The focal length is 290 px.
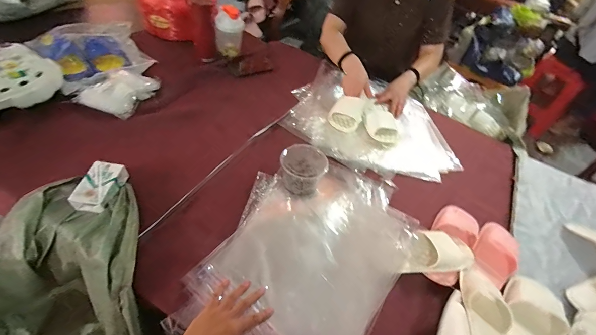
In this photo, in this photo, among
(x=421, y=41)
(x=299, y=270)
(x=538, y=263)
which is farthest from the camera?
(x=421, y=41)

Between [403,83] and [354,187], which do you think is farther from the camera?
[403,83]

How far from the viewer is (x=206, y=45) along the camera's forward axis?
1130mm

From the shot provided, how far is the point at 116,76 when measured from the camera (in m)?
0.828

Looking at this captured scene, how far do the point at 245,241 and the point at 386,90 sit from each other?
0.726 meters

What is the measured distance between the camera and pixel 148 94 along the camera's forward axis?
33.34 inches

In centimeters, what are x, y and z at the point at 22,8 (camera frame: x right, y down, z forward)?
(-87.6, -50.7, 92.2)

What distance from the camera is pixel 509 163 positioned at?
0.912m

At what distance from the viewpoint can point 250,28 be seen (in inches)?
64.87

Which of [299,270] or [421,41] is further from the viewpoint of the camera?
[421,41]

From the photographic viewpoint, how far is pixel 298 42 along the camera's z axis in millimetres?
2240

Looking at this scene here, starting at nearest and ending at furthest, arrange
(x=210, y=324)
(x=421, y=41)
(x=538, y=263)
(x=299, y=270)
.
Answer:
(x=210, y=324) < (x=299, y=270) < (x=538, y=263) < (x=421, y=41)

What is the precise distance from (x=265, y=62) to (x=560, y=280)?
1.041m

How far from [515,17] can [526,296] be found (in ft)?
5.420

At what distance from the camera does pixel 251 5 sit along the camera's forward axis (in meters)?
1.669

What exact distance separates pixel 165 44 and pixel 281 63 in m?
0.443

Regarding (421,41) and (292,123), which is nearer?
(292,123)

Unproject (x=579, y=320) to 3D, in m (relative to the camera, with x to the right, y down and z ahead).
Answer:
(0.565, 0.307, 0.582)

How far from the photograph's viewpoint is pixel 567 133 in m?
1.875

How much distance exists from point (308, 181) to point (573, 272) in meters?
0.651

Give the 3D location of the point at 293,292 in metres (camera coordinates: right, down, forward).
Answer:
(-0.009, 0.245, 0.565)

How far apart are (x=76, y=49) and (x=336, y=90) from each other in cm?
79.4

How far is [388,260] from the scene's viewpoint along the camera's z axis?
613 mm
